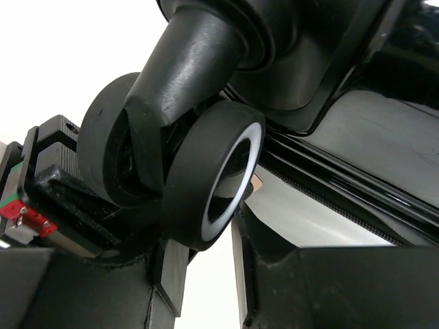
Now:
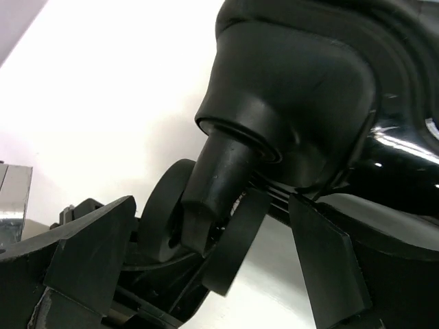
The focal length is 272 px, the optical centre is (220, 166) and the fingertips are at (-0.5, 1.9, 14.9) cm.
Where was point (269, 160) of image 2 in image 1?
[252, 67]
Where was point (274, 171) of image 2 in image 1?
[258, 91]
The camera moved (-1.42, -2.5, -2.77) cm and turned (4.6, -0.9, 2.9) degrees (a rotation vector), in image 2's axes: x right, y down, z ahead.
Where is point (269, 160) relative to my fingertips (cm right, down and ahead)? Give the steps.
In image 1: (252, 67)
Lens distortion: small
Corrected for the turn = (252, 67) rotated by (-4.6, 0.9, -2.9) degrees = (251, 89)
Disparity in y = 89 - 160 = -71 px
Pixels from centre = 89 - 166 = -77 px
Depth = (focal length * move down - pixels from centre * move ahead) / disparity = (272 * (-2.5) - (-77) * (-2.77)) / (-71) = (-680 - 213.29) / (-71) = -893.29 / (-71) = 12.6 cm
Right of the camera = (x - centre x) * depth / focal length = (269 - 220) * 12.6 / 272 = 2.3 cm
Down from the camera = (y - centre y) * depth / focal length = (160 - 166) * 12.6 / 272 = -0.3 cm
Offset = (right, down, depth) - fingertips = (2.3, -0.3, 12.6) - (-0.5, 1.9, 14.9) = (2.8, -2.2, -2.3) cm
Between the fingers? no
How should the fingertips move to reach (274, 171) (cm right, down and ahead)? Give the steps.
In image 1: (258, 91)
Lens distortion: small
Corrected for the turn = (258, 91) rotated by (-4.6, 0.9, -2.9) degrees = (258, 112)
Disparity in y = 112 - 171 = -59 px
Pixels from centre = 112 - 166 = -54 px
Depth = (focal length * move down - pixels from centre * move ahead) / disparity = (272 * (-2.5) - (-54) * (-2.77)) / (-59) = (-680 - 149.58) / (-59) = -829.58 / (-59) = 14.1 cm
Right of the camera = (x - centre x) * depth / focal length = (274 - 220) * 14.1 / 272 = 2.8 cm
Down from the camera = (y - centre y) * depth / focal length = (171 - 166) * 14.1 / 272 = 0.3 cm
Offset = (right, down, depth) - fingertips = (2.8, 0.3, 14.1) - (-0.5, 1.9, 14.9) = (3.3, -1.6, -0.8) cm
Between the fingers? maybe
